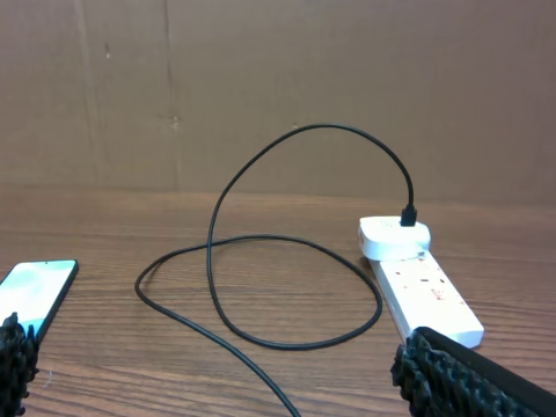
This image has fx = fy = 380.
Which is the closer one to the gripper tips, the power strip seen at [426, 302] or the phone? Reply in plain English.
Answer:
The power strip is the closer one.
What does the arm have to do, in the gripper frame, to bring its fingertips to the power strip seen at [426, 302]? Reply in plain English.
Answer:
Shift 7.1 inches to the right, 5.8 inches down and 7.9 inches forward.
